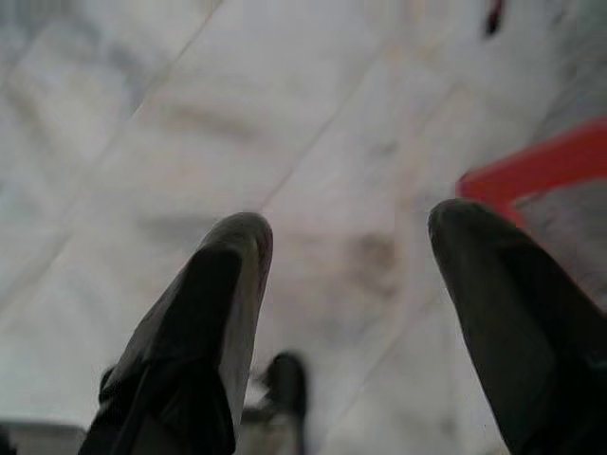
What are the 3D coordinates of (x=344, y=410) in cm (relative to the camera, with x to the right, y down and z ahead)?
(6.6, 30.4, 61.7)

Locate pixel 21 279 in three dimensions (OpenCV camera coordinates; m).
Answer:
(-0.521, 0.100, 0.694)

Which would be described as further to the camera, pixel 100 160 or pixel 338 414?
pixel 100 160

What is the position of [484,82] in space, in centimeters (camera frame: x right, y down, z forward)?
(33.4, -26.3, 69.9)

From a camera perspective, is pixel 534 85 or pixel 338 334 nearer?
pixel 338 334

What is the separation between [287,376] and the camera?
61.3 cm

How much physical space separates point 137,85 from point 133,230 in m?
0.281

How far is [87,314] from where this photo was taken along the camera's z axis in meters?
0.673

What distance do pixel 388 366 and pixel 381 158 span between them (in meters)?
0.348

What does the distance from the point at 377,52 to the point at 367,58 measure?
22mm

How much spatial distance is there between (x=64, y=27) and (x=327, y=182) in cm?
64.2

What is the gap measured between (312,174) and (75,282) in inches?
18.53

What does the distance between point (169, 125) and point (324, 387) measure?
21.27 inches

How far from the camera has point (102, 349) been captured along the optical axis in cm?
66.3

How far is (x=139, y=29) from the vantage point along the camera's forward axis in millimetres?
740

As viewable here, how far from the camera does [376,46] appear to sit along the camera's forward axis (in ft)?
2.236

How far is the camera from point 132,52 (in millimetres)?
735

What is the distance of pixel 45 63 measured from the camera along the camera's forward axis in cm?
77.3

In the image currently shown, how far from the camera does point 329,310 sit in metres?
0.638

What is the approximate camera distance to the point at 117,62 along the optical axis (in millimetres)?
738

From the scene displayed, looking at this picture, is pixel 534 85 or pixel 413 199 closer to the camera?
pixel 413 199
